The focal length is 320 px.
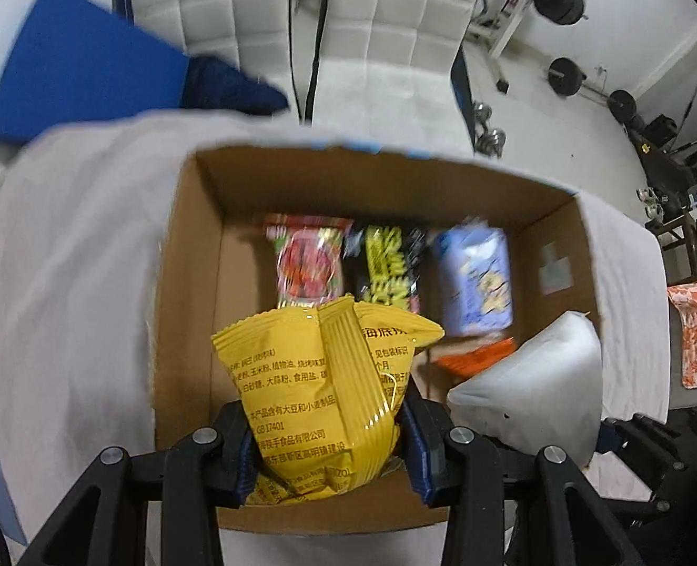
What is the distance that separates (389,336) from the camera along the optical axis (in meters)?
0.094

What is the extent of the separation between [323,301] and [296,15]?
6.161 ft

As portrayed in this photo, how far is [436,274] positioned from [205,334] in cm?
20.8

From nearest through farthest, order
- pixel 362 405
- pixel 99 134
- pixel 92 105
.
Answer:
pixel 362 405, pixel 99 134, pixel 92 105

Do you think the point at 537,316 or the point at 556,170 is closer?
the point at 537,316

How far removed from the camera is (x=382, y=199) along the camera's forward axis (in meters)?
0.272

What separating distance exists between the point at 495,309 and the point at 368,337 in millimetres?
216

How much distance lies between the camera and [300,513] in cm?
16.3

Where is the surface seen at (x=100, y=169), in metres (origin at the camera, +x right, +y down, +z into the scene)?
(-0.273, -0.129, 0.262)

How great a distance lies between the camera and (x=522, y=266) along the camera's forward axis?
318 mm

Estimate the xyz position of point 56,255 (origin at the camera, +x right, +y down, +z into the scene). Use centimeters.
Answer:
(-30.7, -3.1, 23.3)

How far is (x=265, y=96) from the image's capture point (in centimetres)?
63.0

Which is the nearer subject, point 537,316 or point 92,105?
point 537,316

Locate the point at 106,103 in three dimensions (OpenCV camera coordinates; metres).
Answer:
(-0.406, -0.312, 0.368)

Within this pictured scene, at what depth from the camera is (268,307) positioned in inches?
10.71

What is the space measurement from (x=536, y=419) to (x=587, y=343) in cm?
5.3

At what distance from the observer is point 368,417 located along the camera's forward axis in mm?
78

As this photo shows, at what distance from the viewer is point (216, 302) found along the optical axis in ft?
0.870

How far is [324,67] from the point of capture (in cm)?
72.9

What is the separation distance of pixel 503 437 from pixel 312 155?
0.203m

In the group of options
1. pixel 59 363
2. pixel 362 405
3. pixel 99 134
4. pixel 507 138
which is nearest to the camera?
pixel 362 405

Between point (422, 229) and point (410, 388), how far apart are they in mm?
230

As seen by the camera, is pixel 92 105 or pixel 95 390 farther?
pixel 92 105
